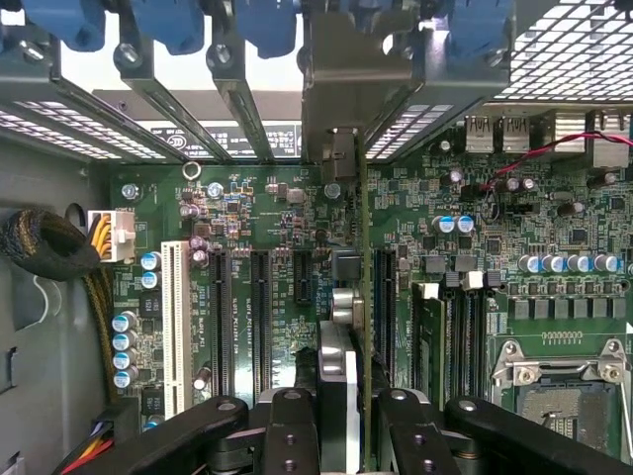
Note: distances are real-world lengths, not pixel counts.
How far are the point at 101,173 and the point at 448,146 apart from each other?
0.554ft

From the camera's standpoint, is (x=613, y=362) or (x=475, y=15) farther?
(x=613, y=362)

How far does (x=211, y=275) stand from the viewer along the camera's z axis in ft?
0.627

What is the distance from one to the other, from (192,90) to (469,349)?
0.177m

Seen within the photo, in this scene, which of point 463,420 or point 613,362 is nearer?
point 463,420

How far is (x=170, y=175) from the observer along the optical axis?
0.192 metres

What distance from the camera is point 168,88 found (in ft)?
0.308

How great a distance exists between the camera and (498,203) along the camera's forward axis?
0.643 ft

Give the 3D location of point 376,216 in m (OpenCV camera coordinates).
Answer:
(0.031, -0.013, 0.197)

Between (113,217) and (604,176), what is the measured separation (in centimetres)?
23.3

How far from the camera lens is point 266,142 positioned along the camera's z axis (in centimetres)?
15.4

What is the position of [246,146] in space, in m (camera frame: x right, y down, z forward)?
(-0.029, -0.040, 0.162)

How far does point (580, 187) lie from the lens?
20.0cm

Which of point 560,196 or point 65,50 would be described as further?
point 560,196

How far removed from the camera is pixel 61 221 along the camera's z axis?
0.154m

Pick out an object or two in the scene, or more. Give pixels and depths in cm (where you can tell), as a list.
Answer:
- gpu [362,298]
- motherboard [474,247]: 19.9 cm

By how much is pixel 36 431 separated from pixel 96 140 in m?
0.114

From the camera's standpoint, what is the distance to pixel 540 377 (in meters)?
0.201
